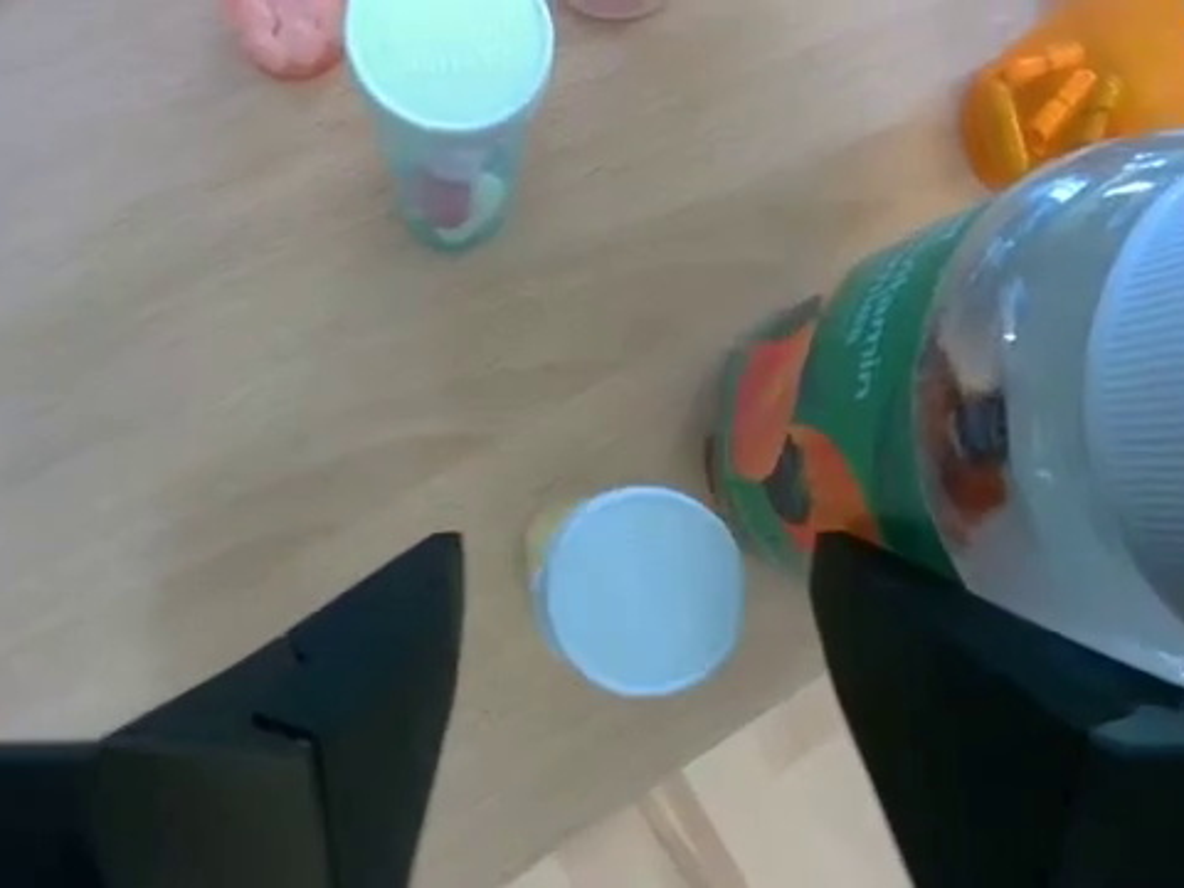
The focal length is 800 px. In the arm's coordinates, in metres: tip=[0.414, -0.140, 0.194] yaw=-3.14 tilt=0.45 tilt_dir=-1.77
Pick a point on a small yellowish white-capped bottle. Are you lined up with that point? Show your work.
Small yellowish white-capped bottle: pixel (640, 588)
Where the gripper would land: (658, 577)
Offset right in the picture ≈ -0.003 m
Offset up in the picture ≈ -0.001 m
Picture right, in the arm's axes = (cos(yaw), sin(yaw)) = (cos(-3.14), sin(-3.14)) = (-1.000, -0.002)
Picture up, in the arm's axes = (-sin(yaw), cos(yaw)) = (0.002, -1.000)
Move = offset right × picture right + offset up × picture up = -0.003 × (-1.000, -0.002) + (-0.001) × (0.002, -1.000) = (0.003, 0.001) m
Target = tip + move = (0.414, -0.140) + (0.003, 0.001) = (0.417, -0.139) m
Length of the move = √(0.003² + 0.001²) = 0.003 m
Lined up (within 0.02 m)? 0.003 < 0.02, so yes
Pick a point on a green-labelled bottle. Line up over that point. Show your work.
Green-labelled bottle: pixel (958, 405)
Where the gripper would land: (658, 577)
Offset right in the picture ≈ 0.026 m
Offset up in the picture ≈ 0.020 m
Picture right, in the arm's axes = (cos(yaw), sin(yaw)) = (cos(-3.14), sin(-3.14)) = (-1.000, -0.002)
Picture up, in the arm's axes = (-sin(yaw), cos(yaw)) = (0.002, -1.000)
Move = offset right × picture right + offset up × picture up = 0.026 × (-1.000, -0.002) + 0.020 × (0.002, -1.000) = (-0.026, -0.020) m
Target = tip + move = (0.414, -0.140) + (-0.026, -0.020) = (0.388, -0.160) m
Length of the move = √((-0.026)² + (-0.020)²) = 0.033 m
Lined up to begin with (within 0.02 m)? 0.033 ≥ 0.02, so no
